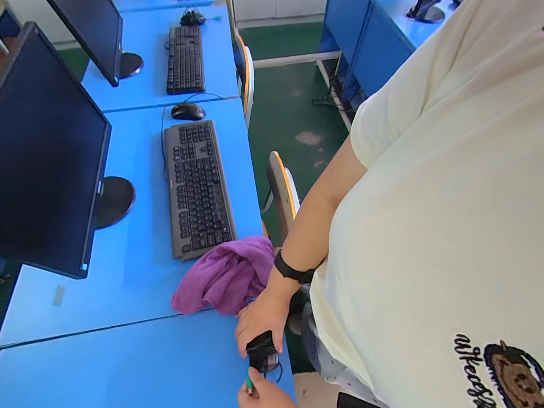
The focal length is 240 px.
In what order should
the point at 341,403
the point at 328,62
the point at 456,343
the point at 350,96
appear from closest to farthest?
the point at 456,343, the point at 341,403, the point at 350,96, the point at 328,62

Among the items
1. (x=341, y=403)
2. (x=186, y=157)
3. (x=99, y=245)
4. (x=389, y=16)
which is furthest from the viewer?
(x=389, y=16)

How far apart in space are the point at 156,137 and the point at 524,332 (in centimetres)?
89.6

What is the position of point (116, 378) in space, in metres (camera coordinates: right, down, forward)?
(-0.329, 0.367, 0.498)

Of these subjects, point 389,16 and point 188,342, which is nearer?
point 188,342

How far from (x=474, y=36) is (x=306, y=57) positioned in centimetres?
238.8

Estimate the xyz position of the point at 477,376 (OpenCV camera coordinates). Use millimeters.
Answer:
(130, 109, 149)

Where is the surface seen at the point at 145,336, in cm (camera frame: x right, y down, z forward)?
(-28.0, 29.3, 52.3)

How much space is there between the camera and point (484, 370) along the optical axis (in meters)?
0.148

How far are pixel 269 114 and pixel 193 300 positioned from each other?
1.766 metres

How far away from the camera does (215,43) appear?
1.273m

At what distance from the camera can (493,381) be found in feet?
0.469

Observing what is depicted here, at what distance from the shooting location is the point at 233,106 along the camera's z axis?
878 millimetres

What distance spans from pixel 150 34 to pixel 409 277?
4.625 ft

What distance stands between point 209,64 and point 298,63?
1261 mm

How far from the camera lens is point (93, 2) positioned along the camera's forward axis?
2.884 feet

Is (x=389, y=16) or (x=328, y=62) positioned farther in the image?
(x=328, y=62)

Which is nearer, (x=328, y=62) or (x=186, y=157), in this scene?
(x=186, y=157)

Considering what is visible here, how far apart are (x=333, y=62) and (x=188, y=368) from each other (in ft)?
8.641

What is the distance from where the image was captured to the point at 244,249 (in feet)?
1.833

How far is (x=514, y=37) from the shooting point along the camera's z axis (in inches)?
6.01

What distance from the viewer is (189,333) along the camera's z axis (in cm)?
52.9

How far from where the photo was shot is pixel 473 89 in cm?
16.6
